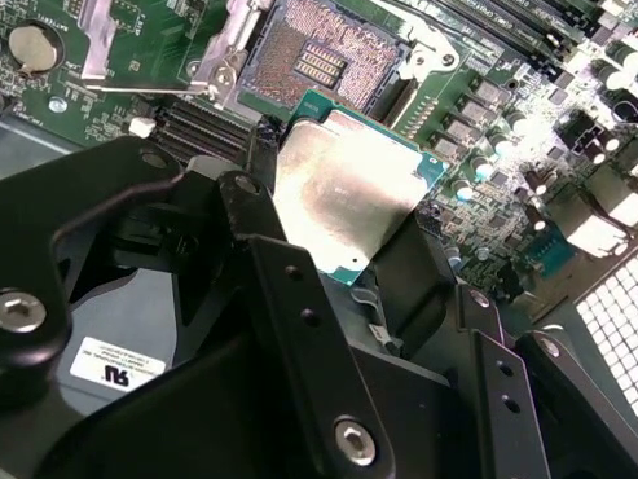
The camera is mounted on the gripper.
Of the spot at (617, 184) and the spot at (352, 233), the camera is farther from the spot at (617, 184).
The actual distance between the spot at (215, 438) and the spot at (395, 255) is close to 0.09 m.
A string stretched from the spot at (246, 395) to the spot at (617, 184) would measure 0.23 m.
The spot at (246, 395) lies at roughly 0.07 m from the camera.
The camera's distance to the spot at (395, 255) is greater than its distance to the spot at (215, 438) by 0.08 m.
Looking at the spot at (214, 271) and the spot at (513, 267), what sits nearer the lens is the spot at (214, 271).
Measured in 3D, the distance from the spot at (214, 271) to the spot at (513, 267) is 0.23 m.
